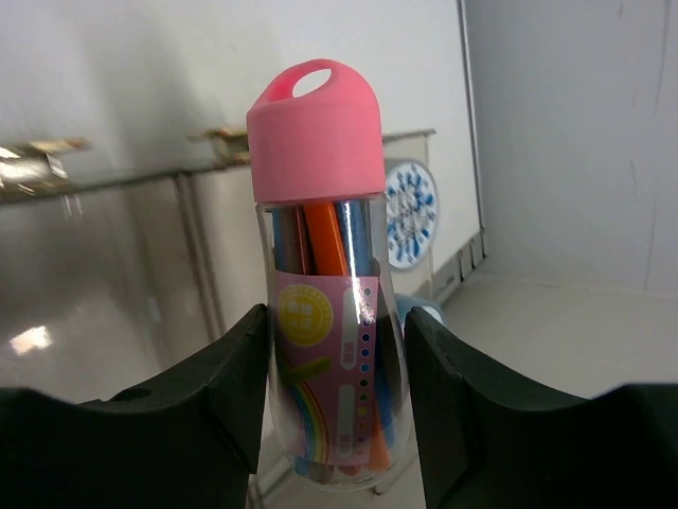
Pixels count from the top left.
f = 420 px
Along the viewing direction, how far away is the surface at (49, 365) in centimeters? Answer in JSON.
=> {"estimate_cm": 17.5}
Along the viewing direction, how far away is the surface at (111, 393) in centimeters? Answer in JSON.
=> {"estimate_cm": 19.6}
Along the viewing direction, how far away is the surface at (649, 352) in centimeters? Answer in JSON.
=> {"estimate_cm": 38.2}
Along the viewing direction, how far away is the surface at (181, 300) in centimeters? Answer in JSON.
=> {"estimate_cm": 21.5}
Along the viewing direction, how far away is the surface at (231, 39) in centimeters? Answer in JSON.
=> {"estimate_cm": 21.5}
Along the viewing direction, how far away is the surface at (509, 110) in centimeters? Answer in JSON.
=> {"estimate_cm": 45.8}
